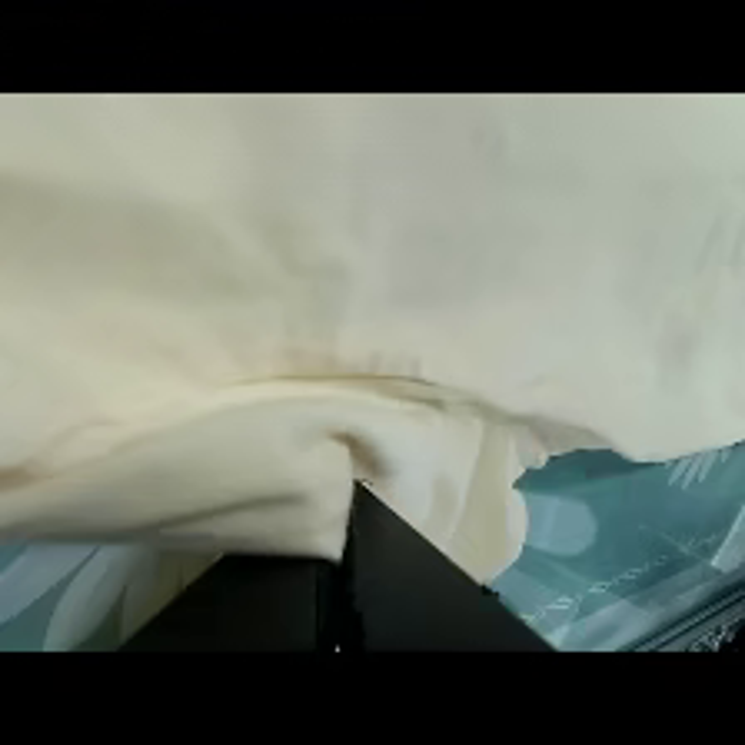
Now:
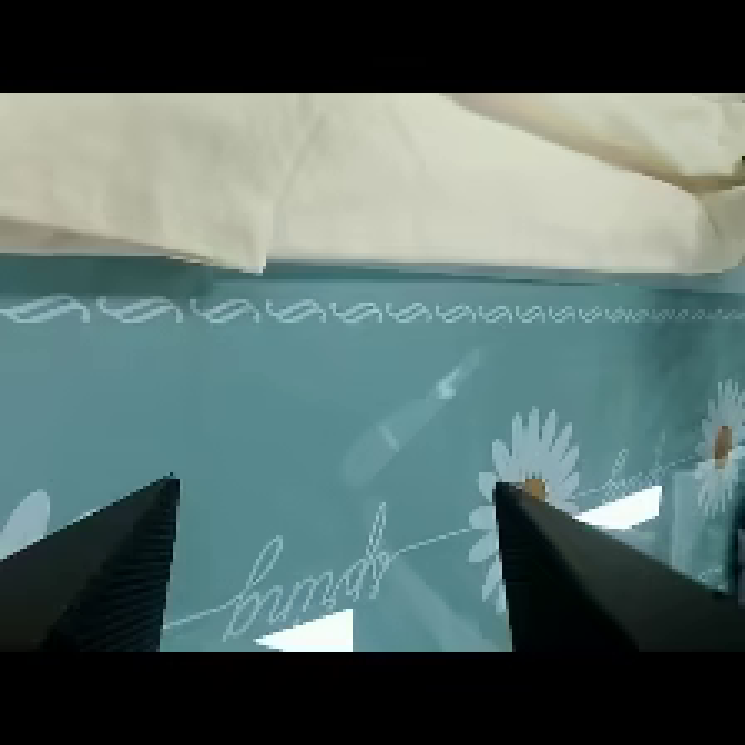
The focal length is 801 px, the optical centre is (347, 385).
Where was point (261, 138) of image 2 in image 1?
out of view
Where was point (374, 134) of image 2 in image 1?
out of view
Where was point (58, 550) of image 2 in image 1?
on the gripper
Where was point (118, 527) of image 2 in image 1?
on the gripper
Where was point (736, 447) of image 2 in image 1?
out of view
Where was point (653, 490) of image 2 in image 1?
out of view
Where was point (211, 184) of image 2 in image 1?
out of view
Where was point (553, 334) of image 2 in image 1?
out of view
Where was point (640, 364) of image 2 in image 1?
out of view
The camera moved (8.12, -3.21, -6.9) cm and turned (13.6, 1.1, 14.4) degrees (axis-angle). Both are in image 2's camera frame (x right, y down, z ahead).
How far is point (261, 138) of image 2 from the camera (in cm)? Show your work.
Match in image 1: out of view, so can't triangulate
Depth ≈ 29.6 cm
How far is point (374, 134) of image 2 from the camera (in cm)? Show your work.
Match in image 1: out of view, so can't triangulate
Depth ≈ 33.6 cm
